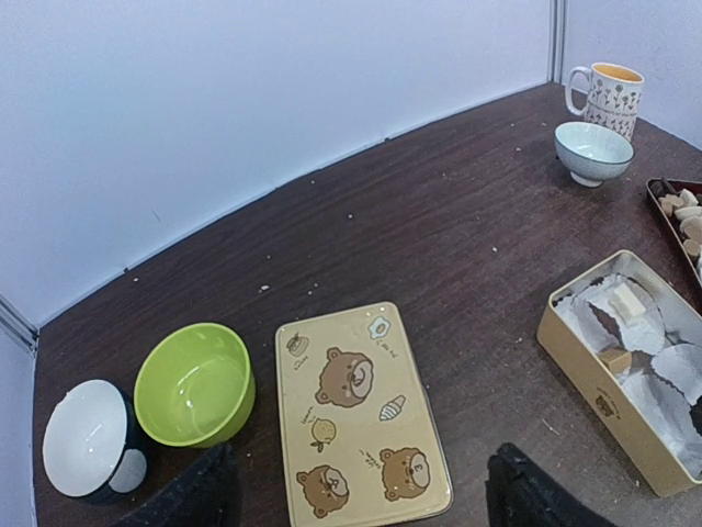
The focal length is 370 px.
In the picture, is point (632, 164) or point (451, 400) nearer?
point (451, 400)

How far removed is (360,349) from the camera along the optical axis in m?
0.311

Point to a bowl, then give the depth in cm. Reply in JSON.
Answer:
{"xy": [195, 384], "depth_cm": 30.9}

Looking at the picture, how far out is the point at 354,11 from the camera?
1.451ft

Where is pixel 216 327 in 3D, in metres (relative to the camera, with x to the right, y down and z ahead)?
(-0.124, 0.045, 0.300)

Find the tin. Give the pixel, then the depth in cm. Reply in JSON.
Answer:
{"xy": [598, 384], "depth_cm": 22.7}

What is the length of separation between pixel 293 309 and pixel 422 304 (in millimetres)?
130

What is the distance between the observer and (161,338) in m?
0.372

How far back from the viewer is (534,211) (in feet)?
1.338

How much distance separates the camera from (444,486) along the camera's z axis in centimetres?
22.1

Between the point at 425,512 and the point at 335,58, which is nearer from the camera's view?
the point at 425,512

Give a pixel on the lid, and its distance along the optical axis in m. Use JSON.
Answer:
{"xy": [357, 417], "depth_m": 0.270}

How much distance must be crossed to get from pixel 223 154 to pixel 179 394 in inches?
13.09

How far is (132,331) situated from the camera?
1.275ft

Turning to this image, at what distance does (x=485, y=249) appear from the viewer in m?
0.379

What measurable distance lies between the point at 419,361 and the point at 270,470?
0.505ft

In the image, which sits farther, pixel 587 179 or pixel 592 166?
pixel 587 179

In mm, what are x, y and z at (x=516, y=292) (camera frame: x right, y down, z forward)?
(150, 17, 336)

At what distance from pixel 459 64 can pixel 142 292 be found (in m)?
0.638

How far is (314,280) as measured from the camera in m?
0.392
